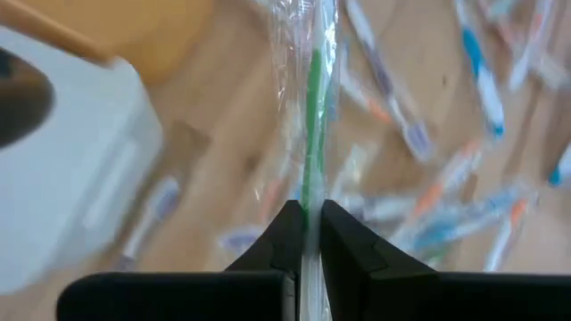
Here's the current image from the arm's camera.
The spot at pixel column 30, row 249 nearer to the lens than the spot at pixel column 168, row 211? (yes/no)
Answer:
yes
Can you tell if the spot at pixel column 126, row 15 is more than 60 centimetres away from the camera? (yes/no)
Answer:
no
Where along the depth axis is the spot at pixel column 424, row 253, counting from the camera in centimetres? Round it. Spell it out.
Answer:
twenty-five centimetres
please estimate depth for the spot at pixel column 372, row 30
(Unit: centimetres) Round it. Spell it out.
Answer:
thirty centimetres
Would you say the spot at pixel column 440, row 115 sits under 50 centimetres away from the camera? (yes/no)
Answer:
yes
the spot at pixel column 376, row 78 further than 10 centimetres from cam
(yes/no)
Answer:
yes
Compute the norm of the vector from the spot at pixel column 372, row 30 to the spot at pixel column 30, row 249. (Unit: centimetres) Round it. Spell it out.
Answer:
thirty-three centimetres
